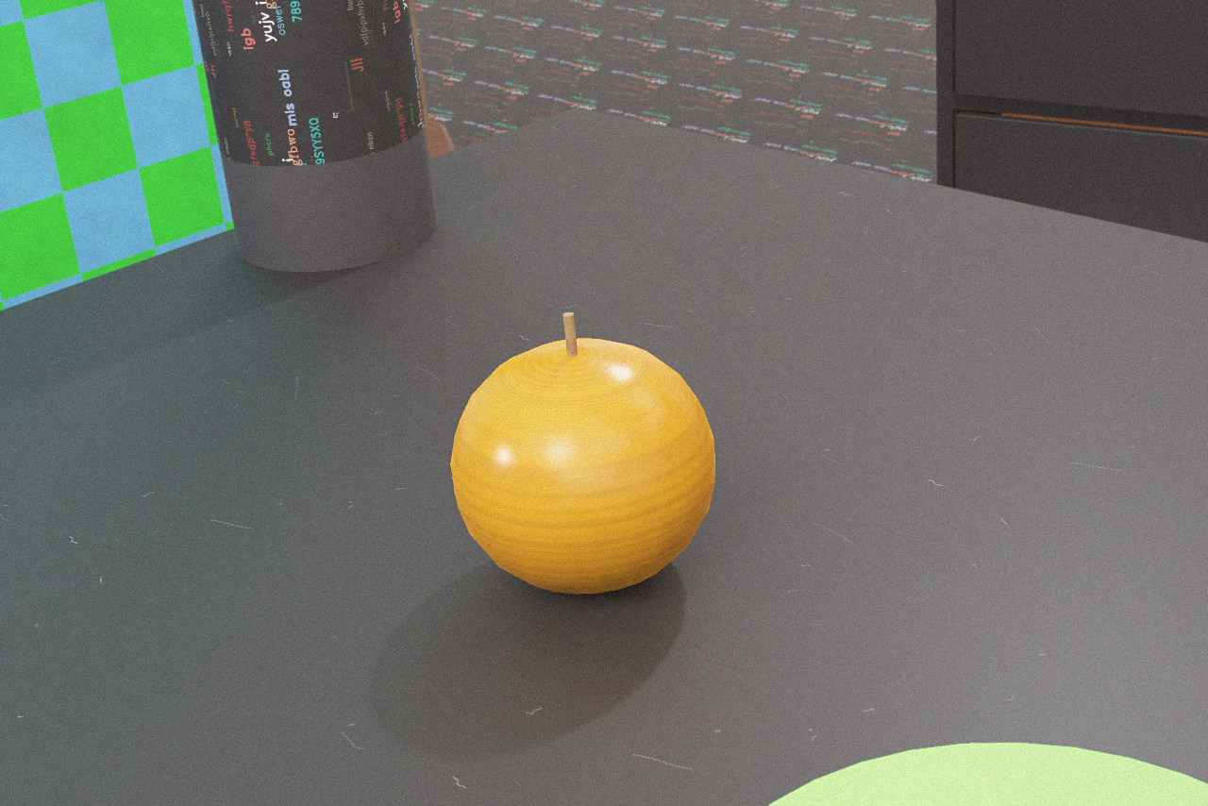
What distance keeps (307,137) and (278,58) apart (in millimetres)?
29

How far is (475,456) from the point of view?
16.20 inches

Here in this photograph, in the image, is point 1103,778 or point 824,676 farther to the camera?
point 824,676

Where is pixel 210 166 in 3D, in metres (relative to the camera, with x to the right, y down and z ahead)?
(-0.227, -0.137, 1.037)

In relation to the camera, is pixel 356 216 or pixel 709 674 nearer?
pixel 709 674

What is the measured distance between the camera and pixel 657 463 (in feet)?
1.326

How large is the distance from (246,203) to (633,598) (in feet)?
0.931

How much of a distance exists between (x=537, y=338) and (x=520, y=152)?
0.199 meters

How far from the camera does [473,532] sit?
1.387 feet

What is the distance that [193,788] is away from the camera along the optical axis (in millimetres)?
377

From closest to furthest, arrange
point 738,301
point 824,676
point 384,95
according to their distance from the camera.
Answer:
1. point 824,676
2. point 738,301
3. point 384,95

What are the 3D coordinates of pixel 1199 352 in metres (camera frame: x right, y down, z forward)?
(0.174, -0.015, 0.525)

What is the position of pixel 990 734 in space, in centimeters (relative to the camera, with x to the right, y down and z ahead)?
(8.0, 6.8, 37.0)

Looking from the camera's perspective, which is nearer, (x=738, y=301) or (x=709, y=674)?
(x=709, y=674)

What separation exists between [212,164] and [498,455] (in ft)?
2.230

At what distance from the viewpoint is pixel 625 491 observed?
401 millimetres

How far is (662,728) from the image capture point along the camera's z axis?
1.253ft

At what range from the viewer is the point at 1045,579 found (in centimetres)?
42.1

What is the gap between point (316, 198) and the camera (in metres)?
0.637

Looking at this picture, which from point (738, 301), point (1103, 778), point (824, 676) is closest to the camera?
point (1103, 778)

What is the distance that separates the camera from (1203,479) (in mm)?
458

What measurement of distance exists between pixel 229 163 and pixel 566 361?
276 millimetres

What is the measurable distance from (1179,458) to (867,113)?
2991 mm
